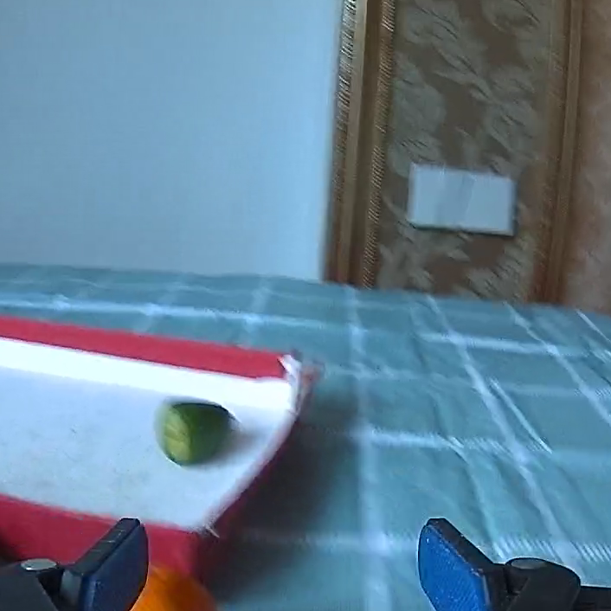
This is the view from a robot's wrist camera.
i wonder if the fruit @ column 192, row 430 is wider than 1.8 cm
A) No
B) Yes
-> B
